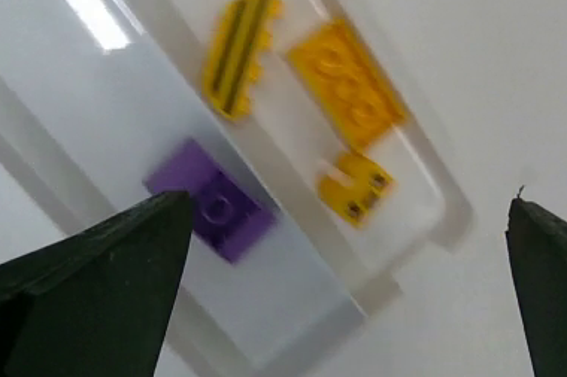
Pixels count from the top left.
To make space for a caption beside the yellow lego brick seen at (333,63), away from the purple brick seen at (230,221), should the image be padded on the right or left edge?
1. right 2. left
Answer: 1. right
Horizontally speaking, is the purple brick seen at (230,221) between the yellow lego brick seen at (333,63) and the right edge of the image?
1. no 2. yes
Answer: 1. no
